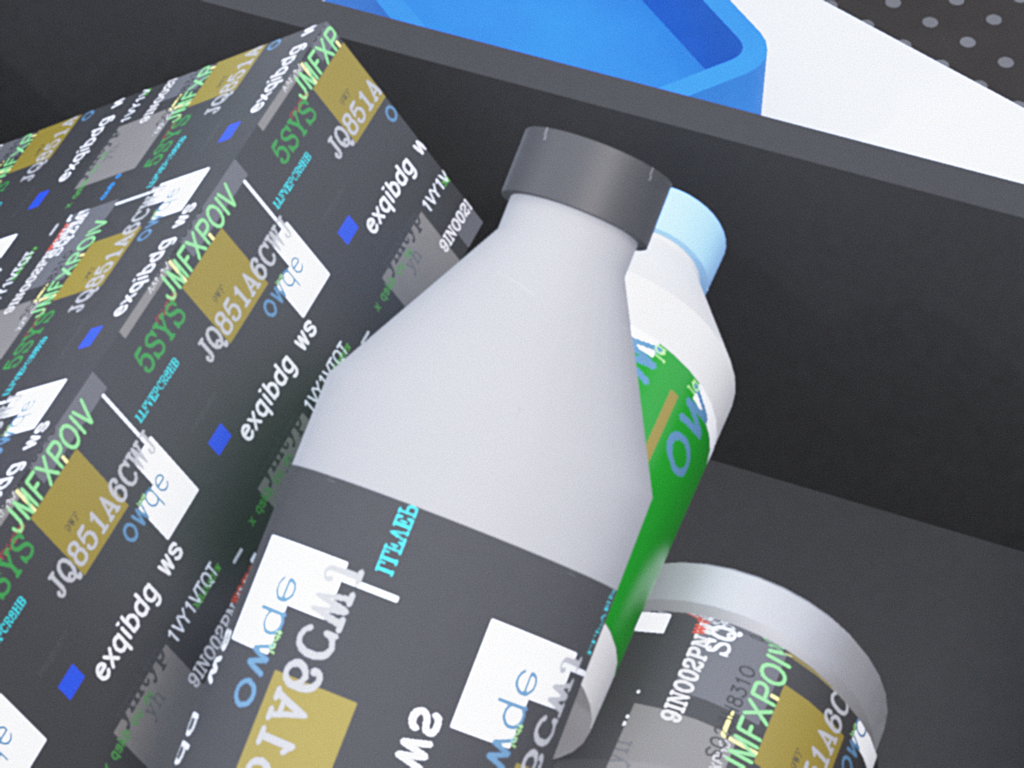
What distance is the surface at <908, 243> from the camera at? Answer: 64.7 cm
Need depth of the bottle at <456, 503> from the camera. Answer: 47.9 cm
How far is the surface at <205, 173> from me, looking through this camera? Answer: 60.1 cm
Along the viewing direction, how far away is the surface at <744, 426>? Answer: 71.7 cm
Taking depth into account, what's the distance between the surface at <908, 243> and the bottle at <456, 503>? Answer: 20.6 cm
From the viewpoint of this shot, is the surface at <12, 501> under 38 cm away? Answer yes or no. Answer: No
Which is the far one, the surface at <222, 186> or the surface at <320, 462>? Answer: The surface at <222, 186>
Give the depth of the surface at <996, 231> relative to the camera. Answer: 63.4 cm
